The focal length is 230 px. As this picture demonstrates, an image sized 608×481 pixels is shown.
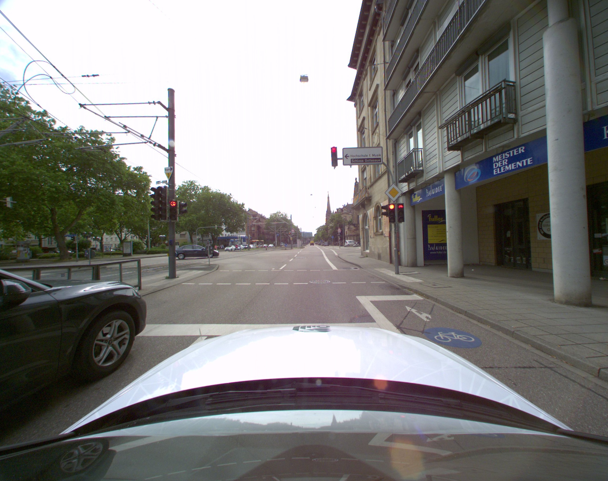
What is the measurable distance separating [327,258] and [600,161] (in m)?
16.6

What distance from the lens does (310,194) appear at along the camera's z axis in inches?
1464

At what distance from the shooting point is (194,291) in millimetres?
7021

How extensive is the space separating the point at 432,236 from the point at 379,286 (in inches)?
267

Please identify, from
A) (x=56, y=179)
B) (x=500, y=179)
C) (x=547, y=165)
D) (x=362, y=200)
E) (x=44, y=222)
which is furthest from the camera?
(x=44, y=222)

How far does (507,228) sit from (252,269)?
44.1 feet

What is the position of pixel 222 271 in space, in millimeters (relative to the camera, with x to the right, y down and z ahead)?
(-4391, 1662, 11715)

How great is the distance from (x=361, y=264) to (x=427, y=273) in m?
4.46

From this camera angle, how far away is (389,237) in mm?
13442

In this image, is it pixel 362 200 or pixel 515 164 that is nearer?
pixel 515 164

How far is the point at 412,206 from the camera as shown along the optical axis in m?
12.1

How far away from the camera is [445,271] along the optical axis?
9.66m

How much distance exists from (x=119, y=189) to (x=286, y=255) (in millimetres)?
33797

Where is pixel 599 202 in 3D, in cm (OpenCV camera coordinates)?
(1509, -186, 1179)

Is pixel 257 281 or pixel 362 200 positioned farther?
pixel 362 200

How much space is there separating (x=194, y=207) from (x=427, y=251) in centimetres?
7076

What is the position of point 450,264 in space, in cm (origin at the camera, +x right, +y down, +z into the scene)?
(529, 93, 848)

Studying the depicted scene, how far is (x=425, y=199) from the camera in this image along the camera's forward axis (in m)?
10.4

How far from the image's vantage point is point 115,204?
29700 millimetres

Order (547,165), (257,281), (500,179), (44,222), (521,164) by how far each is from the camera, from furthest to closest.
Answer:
(44,222) > (500,179) > (257,281) > (521,164) > (547,165)

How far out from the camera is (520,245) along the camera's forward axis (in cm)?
1012

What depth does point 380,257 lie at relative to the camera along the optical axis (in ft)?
51.5

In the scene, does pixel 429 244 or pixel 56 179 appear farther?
pixel 56 179
